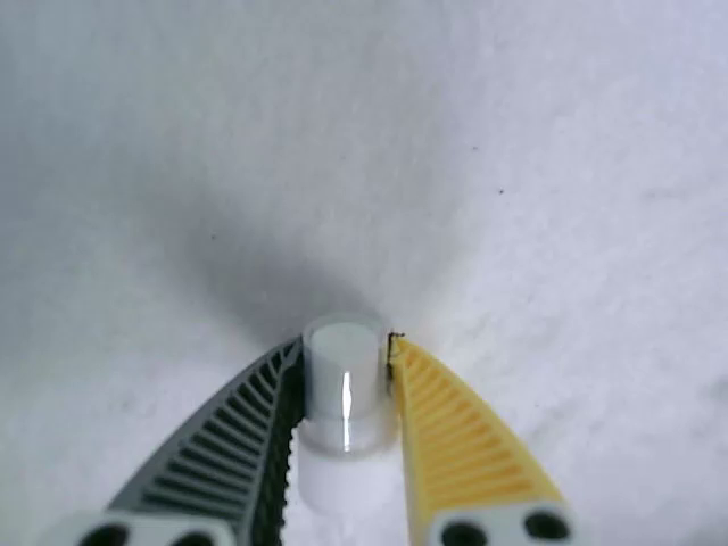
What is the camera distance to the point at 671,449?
0.15 metres

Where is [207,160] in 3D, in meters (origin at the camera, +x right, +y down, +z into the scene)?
(-0.035, -0.026, 0.115)

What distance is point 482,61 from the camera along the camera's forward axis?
0.12 metres

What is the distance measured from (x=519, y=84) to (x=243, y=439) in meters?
0.10

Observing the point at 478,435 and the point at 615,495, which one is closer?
the point at 478,435

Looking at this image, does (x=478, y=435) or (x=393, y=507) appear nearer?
(x=478, y=435)

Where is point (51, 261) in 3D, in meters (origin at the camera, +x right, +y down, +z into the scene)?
(-0.070, -0.004, 0.116)

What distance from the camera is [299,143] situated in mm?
116

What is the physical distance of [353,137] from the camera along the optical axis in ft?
0.38

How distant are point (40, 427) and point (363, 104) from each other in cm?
10.9

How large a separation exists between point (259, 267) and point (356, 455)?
4.9 centimetres

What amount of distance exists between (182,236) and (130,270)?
1.5 cm

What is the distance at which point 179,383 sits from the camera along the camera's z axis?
126mm

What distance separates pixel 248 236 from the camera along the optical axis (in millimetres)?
119

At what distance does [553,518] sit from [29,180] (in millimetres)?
121

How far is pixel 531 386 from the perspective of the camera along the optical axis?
0.446 feet

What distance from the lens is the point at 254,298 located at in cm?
12.2

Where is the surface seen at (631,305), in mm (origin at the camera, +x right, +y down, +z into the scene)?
(69, 7, 134)

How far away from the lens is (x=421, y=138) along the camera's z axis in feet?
0.39

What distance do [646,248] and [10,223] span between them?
150 mm
